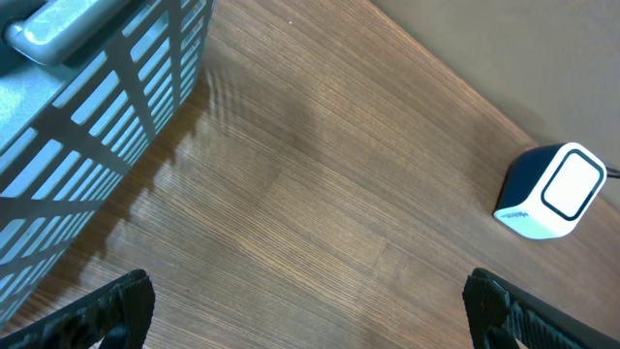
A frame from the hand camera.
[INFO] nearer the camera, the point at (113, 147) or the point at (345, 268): point at (113, 147)
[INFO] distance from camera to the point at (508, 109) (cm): 49.5
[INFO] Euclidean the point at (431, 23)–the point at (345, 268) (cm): 35.2
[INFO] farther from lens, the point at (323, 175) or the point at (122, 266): point at (323, 175)
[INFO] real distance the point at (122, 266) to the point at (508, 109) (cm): 56.8
